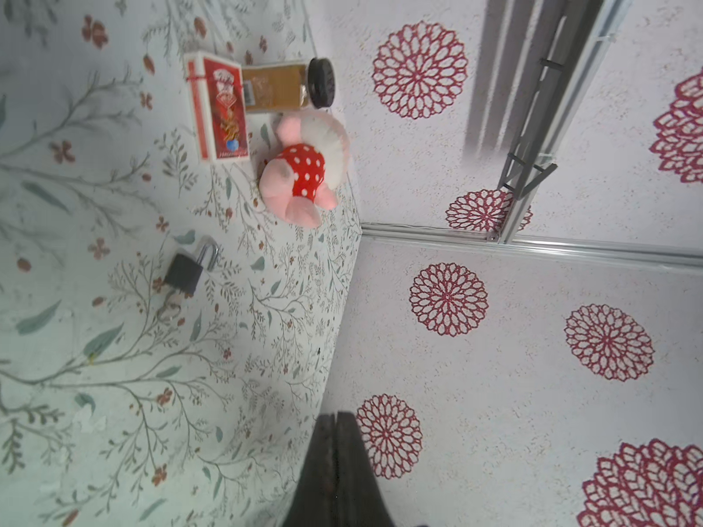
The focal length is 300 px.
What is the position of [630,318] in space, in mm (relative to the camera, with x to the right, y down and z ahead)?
(668, 123, 748)

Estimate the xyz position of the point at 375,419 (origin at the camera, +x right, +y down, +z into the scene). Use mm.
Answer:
(55, 367, 750)

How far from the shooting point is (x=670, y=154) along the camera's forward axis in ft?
1.868

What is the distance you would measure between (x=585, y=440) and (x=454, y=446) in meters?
0.270

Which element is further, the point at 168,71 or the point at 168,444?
the point at 168,444

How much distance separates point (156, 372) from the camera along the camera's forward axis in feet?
0.861

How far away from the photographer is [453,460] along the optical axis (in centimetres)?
68.6

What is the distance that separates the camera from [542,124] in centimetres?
44.1

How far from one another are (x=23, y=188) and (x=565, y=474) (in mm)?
917

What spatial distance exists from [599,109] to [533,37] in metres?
0.176

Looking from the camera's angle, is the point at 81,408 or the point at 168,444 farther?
the point at 168,444

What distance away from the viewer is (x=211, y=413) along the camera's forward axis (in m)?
0.342

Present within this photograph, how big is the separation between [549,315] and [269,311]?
0.720 meters

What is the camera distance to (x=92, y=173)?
0.195 metres

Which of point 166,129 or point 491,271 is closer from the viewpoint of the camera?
point 166,129

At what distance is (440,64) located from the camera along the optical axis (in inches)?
20.89

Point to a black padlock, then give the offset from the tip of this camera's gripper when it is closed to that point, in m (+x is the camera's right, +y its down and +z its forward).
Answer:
(185, 273), offset (-0.151, -0.041, 0.176)

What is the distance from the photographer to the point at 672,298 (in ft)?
2.460
